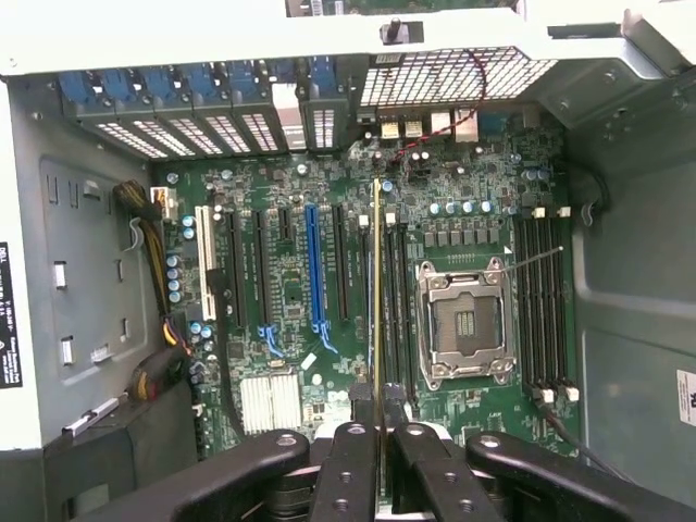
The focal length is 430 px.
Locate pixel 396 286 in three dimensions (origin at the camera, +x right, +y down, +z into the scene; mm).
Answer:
(39, 16, 336)

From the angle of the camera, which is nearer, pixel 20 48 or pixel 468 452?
pixel 468 452

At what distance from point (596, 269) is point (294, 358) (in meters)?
0.242

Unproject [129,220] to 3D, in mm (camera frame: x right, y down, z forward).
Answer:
(-148, -31, 290)

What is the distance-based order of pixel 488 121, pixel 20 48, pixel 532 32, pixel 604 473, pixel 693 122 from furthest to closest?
1. pixel 488 121
2. pixel 693 122
3. pixel 532 32
4. pixel 20 48
5. pixel 604 473

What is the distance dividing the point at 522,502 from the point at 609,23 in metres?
0.222

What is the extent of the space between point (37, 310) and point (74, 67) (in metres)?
0.108

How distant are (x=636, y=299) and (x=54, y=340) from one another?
340 mm

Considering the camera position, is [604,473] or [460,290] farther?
[460,290]

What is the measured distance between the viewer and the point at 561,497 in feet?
0.275

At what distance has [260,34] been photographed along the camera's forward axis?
182mm

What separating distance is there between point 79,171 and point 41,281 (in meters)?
0.070

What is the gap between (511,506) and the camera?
9.5 centimetres

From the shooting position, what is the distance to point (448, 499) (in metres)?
0.076

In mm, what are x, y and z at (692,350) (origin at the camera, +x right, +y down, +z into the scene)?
(194, 47, 238)

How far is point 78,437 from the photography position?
0.206 m

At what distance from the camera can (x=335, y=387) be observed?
338mm

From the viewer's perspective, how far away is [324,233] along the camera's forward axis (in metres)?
0.335

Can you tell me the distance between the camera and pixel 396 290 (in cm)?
33.6

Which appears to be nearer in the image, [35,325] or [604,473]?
[604,473]

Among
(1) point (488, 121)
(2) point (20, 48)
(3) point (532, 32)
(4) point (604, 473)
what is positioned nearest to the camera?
(4) point (604, 473)

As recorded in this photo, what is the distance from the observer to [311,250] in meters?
0.326

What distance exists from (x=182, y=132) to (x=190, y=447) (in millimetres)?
215
